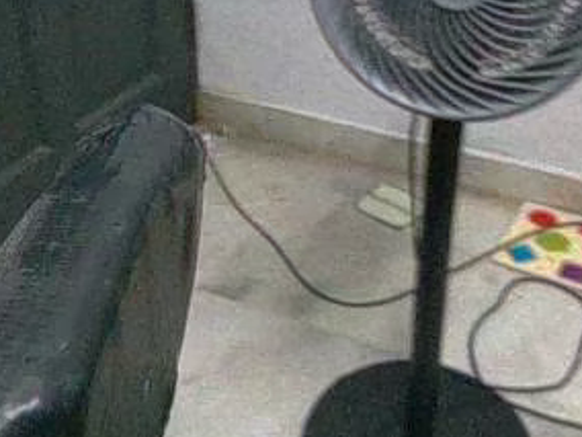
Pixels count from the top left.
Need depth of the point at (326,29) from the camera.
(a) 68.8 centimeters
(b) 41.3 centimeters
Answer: (a)
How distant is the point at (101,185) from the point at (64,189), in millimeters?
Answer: 3 millimeters
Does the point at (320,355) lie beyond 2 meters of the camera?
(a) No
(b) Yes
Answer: (a)
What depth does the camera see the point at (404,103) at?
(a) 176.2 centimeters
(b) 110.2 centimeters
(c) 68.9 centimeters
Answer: (c)
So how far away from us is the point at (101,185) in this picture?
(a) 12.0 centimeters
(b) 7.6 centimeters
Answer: (b)
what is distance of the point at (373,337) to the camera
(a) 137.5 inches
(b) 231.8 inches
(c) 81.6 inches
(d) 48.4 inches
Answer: (d)
